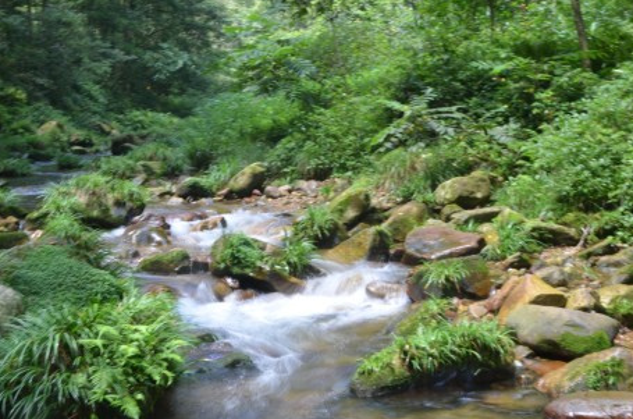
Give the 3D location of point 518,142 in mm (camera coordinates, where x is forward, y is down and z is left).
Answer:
(10416, -1096, -3310)

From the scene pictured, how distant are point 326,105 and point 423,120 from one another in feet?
15.5

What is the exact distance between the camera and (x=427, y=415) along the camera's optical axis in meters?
5.05

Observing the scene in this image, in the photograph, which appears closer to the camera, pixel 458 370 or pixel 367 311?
pixel 458 370

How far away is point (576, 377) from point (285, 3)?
10.2m

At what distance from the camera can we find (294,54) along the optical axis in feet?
56.0

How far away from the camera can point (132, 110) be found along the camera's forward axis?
2758cm

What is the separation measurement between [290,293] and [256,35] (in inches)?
460

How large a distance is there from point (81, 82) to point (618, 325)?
78.3 ft

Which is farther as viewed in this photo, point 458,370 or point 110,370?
point 458,370

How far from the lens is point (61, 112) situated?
23865 millimetres

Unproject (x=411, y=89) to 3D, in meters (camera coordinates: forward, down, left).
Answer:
(13.18, -2.48, -1.96)

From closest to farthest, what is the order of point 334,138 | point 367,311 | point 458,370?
point 458,370
point 367,311
point 334,138

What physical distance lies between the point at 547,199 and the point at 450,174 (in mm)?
2366

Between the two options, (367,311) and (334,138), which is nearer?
(367,311)

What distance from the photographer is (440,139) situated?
1140cm

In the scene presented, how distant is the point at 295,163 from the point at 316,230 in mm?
5011

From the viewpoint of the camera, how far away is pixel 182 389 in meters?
5.61

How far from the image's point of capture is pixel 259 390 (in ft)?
19.0

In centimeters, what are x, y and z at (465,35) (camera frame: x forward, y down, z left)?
(1313, -361, -309)

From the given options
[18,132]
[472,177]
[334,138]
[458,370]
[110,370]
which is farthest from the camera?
[18,132]

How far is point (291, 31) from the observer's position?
63.0 feet

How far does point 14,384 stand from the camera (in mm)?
4733
